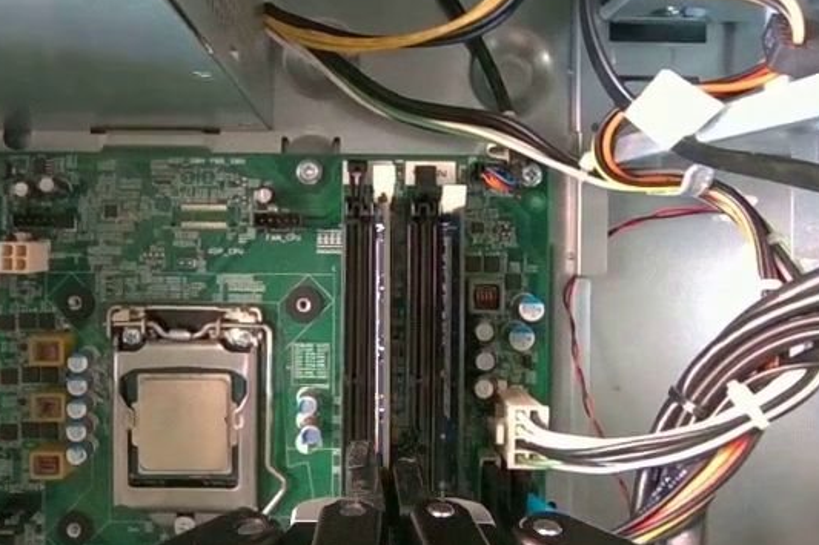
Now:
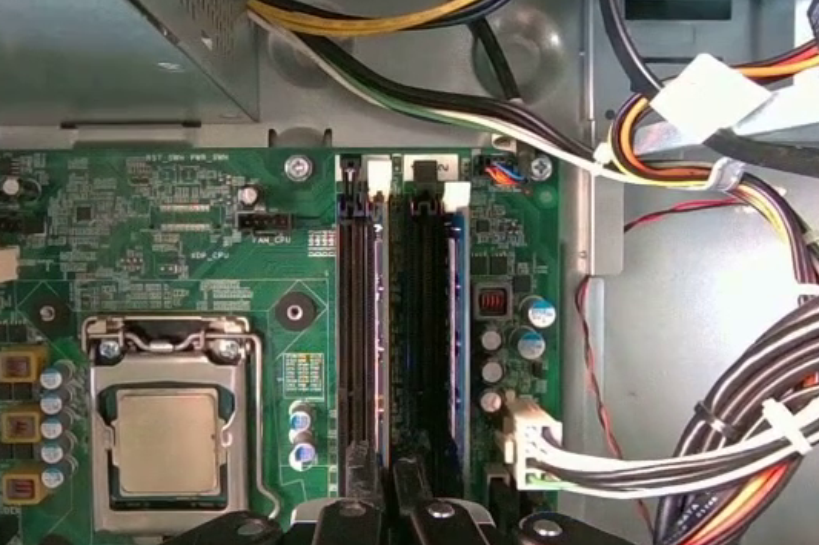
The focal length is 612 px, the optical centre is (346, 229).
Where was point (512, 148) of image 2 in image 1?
[505, 156]
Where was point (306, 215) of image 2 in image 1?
[315, 215]
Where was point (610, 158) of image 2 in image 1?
[594, 166]
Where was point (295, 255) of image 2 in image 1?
[305, 252]
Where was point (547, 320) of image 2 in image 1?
[537, 314]
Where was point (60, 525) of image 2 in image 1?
[81, 502]
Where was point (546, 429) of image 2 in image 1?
[534, 412]
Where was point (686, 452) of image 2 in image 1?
[660, 430]
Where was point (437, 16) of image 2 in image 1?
[437, 35]
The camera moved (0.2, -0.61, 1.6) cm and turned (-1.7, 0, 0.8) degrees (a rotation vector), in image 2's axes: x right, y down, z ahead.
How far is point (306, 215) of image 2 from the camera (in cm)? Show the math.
Match in image 1: (315, 215)
Lens distortion: small
With the camera's turn undone = (315, 215) rotated by (1.7, 0, -0.8) degrees = (315, 197)
Disparity in y = 197 - 215 = -18 px
Pixels from centre = 197 - 229 = -32 px
Depth = (focal length · move down - pixels from centre · move ahead) / disparity = (612 · (-0.61) - (-32) · 1.6) / (-18) = (-373.32 - (-51.2)) / (-18) = -322.12 / (-18) = 17.9 cm
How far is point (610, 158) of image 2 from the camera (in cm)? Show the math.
Match in image 1: (594, 166)
Lens distortion: small
With the camera's turn undone = (594, 166) rotated by (1.7, 0, -0.8) degrees = (594, 144)
Disparity in x = 594 - 610 = -16 px
Pixels from centre = 594 - 346 = 248 px
Depth = (focal length · move right - pixels from centre · move ahead) / disparity = (612 · 0.2 - 248 · 1.6) / (-16) = (122.4 - 396.8) / (-16) = -274.4 / (-16) = 17.1 cm
